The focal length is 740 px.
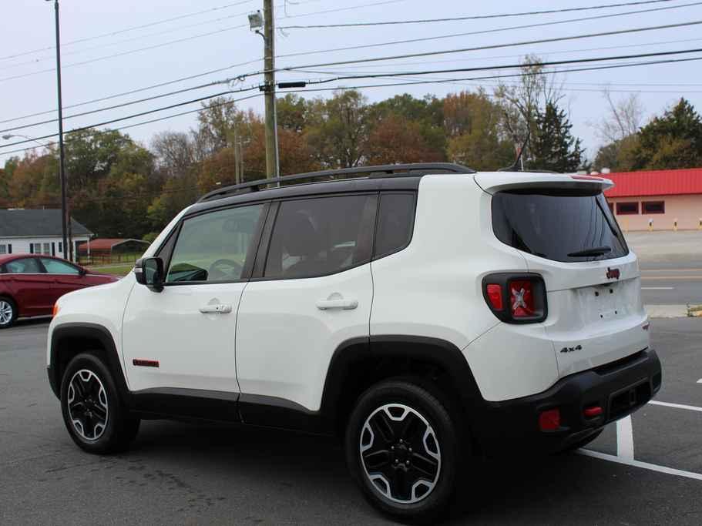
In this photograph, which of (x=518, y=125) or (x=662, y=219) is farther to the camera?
(x=518, y=125)

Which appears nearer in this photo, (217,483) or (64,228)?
(217,483)

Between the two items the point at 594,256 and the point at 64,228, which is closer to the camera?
the point at 594,256

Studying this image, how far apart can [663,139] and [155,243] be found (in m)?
78.8

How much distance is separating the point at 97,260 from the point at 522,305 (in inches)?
3079

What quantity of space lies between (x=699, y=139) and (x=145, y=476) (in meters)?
82.6

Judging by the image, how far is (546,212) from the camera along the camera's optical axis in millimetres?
4190

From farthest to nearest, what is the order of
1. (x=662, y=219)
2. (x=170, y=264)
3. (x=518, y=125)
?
(x=518, y=125) > (x=662, y=219) > (x=170, y=264)

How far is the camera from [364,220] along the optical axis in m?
4.46

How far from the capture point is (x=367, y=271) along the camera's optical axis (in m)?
4.28

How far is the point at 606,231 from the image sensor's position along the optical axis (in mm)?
4611

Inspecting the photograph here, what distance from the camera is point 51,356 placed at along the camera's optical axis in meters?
6.08

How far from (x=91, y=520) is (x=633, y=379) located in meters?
3.24

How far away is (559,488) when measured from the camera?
15.2 feet

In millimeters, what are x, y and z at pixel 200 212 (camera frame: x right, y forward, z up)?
(-1099, 5447, 367)

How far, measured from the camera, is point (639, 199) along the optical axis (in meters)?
59.5

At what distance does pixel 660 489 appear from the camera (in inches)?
179

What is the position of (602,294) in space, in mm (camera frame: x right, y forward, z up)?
(1453, 4273, -182)

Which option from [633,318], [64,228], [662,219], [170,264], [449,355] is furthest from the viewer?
[662,219]

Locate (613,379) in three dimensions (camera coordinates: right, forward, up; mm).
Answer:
(1432, 4038, -634)

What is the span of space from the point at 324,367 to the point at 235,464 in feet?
5.10

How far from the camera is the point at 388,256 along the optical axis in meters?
4.24

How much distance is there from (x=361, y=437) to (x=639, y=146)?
7972cm
